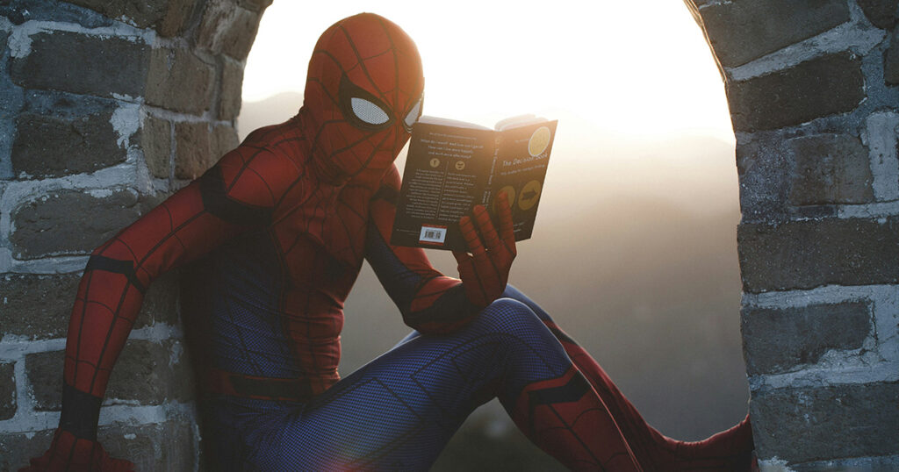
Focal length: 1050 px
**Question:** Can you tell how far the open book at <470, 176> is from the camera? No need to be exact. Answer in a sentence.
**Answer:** From where the picture was taken, the open book at <470, 176> is about 5 feet away.

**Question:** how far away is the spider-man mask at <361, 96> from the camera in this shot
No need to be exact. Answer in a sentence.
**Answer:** The camera sees the spider-man mask at <361, 96> at a depth of 5 feet.

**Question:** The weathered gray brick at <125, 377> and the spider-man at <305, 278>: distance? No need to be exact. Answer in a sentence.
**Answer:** Measured point to point, the weathered gray brick at <125, 377> and the spider-man at <305, 278> are 1 foot apart.

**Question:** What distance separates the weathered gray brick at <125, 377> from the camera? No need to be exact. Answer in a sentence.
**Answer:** The photo places the weathered gray brick at <125, 377> at a depth of 5 feet.

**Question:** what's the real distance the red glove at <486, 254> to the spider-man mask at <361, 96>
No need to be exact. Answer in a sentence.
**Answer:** Measured in 3D, the distance from the red glove at <486, 254> to the spider-man mask at <361, 96> is 1 foot.

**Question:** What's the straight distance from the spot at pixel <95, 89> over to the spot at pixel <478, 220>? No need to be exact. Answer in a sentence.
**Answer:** Measured point to point, the spot at pixel <95, 89> and the spot at pixel <478, 220> are 2 feet apart.

